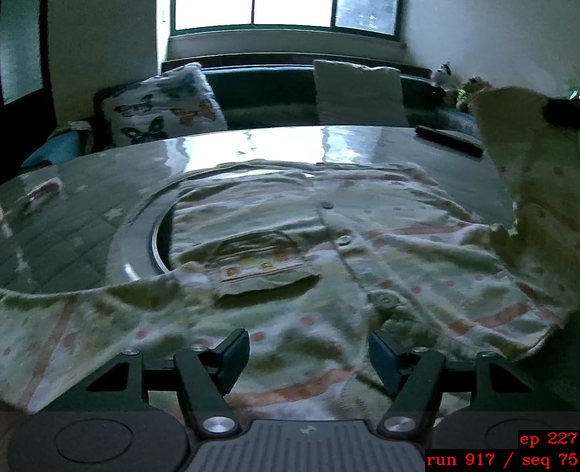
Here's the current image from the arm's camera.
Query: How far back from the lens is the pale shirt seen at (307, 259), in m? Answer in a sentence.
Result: It's 0.261 meters away.
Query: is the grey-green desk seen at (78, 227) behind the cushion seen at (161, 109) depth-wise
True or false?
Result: False
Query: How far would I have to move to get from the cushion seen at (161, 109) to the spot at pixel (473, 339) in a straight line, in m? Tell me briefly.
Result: Somewhere around 1.671 meters.
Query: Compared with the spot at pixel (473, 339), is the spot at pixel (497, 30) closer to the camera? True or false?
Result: False
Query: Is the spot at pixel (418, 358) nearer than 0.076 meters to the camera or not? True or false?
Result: False
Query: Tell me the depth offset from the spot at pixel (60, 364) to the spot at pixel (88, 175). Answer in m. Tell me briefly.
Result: 0.278 meters more distance.
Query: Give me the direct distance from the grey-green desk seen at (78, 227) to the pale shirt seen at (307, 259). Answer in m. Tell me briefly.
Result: About 0.276 meters.
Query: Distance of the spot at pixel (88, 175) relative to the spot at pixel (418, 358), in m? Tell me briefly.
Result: Estimated: 0.538 meters.
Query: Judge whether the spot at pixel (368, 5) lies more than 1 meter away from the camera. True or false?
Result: True
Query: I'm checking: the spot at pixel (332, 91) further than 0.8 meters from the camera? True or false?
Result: True
